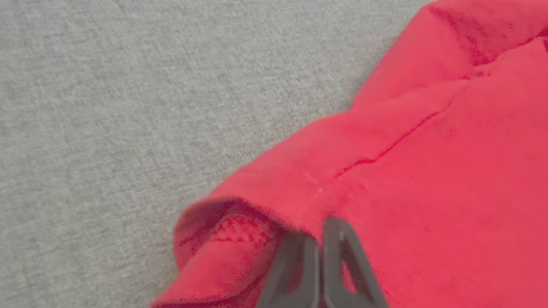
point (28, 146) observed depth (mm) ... 134
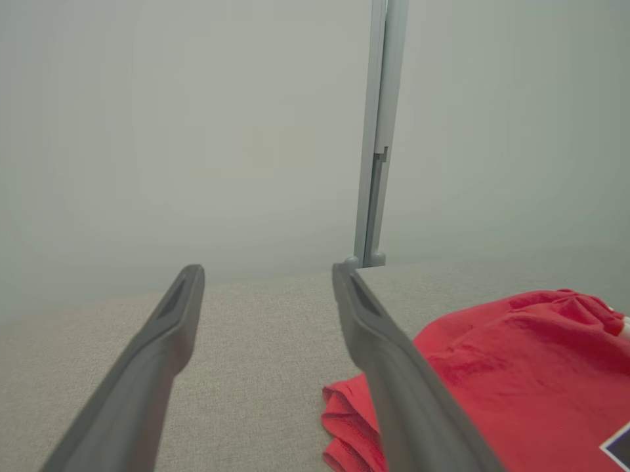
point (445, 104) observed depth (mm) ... 751
